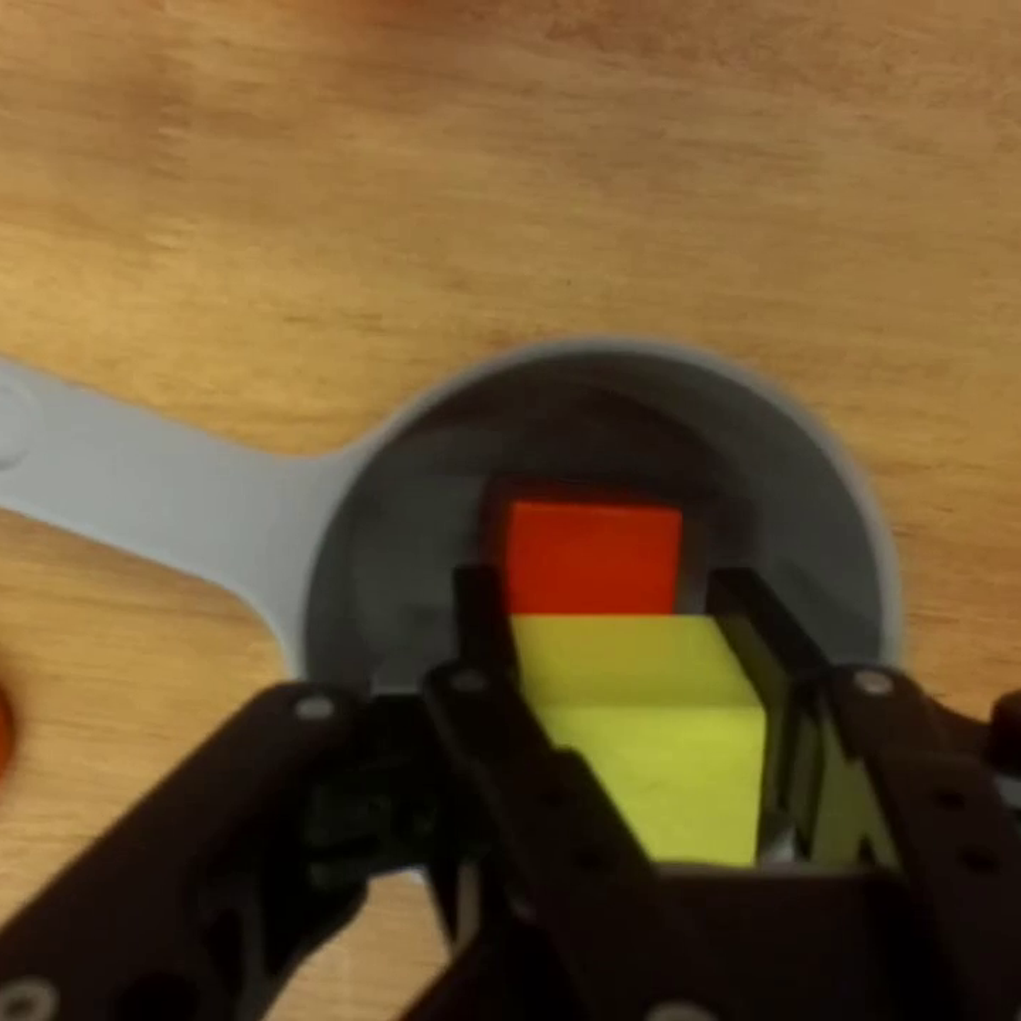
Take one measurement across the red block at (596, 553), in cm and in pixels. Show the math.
Physical size ≈ 2.9 cm
Endpoints: (504, 553), (681, 553)
Apparent size = 681 − 504 = 177 px
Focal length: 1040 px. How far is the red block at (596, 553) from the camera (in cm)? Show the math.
Distance = focal length × physical size / apparent size = 1040 × 2.9 / 177 = 17.0 cm
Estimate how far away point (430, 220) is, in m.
0.191
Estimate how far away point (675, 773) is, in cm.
13.8
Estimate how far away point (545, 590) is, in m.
0.172
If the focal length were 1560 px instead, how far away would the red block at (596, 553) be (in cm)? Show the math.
Distance = focal length × physical size / apparent size = 1560 × 2.9 / 177 = 25.6 cm
